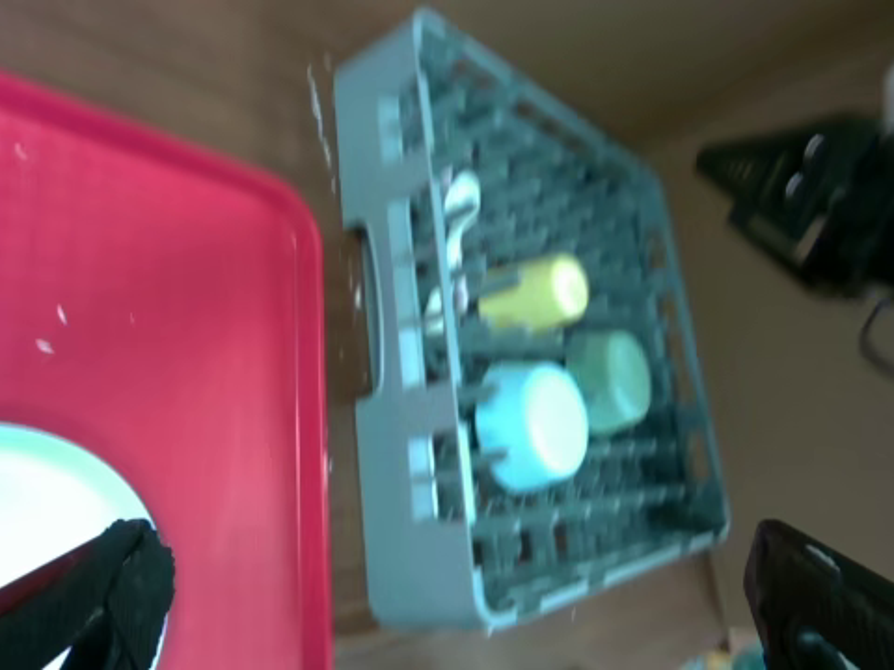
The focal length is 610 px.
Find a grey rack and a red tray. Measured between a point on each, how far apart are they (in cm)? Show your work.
Grey rack: pixel (580, 546), depth ≈ 57.6 cm
Red tray: pixel (92, 261), depth ≈ 35.4 cm
Gap in the image plane ≈ 41.3 cm
Depth gap = 57.6 − 35.4 = 22.2 cm
Distance = √(gap in the image plane² + depth gap²) = √(41.3² + 22.2²) = 46.9 cm
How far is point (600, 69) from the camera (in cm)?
81.6
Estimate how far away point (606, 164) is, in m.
0.771
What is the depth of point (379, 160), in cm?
49.0
